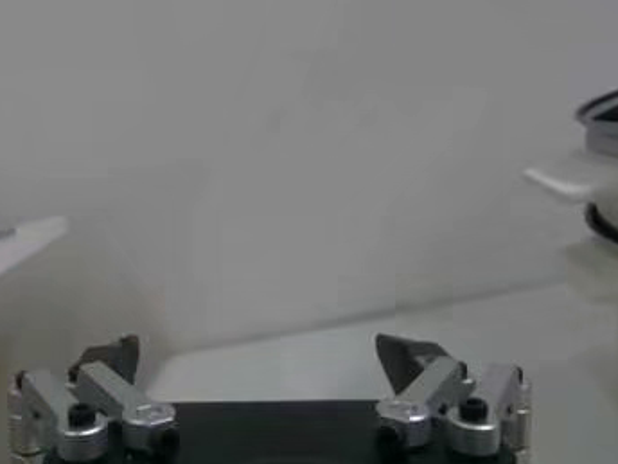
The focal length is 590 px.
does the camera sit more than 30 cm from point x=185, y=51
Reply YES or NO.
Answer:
YES
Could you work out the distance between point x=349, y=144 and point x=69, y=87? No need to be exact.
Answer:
Somewhere around 34 cm.
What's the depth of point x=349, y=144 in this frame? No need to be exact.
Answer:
Point x=349, y=144 sits about 69 cm away.
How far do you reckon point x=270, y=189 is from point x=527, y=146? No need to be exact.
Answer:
I get 29 cm.
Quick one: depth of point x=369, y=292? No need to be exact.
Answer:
Approximately 73 cm.
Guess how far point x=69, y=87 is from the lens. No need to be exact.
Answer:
I'd say 67 cm.
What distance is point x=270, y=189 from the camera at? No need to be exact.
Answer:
70 cm or so.
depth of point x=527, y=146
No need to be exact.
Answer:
Depth: 69 cm.
